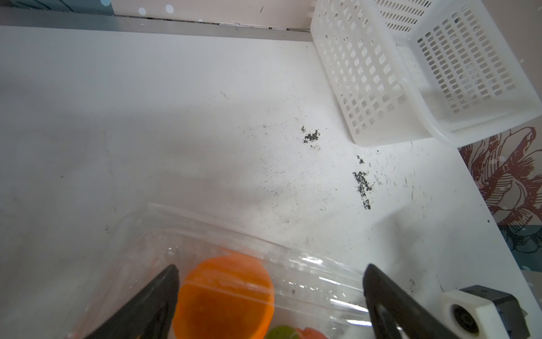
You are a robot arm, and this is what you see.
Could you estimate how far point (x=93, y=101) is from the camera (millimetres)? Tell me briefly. In this image, the depth of point (x=93, y=101) is roughly 159 millimetres.
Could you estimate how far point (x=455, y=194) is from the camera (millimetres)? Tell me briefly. In this image, the depth of point (x=455, y=194) is roughly 327 millimetres.
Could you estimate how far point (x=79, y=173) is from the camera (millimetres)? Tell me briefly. In this image, the depth of point (x=79, y=173) is roughly 142 millimetres.
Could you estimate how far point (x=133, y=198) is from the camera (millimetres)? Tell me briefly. In this image, the depth of point (x=133, y=198) is roughly 151 millimetres.
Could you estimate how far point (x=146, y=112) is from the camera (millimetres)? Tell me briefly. In this image, the depth of point (x=146, y=112) is roughly 173 millimetres.
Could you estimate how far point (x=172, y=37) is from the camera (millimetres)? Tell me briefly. In this image, the depth of point (x=172, y=37) is roughly 205 millimetres.
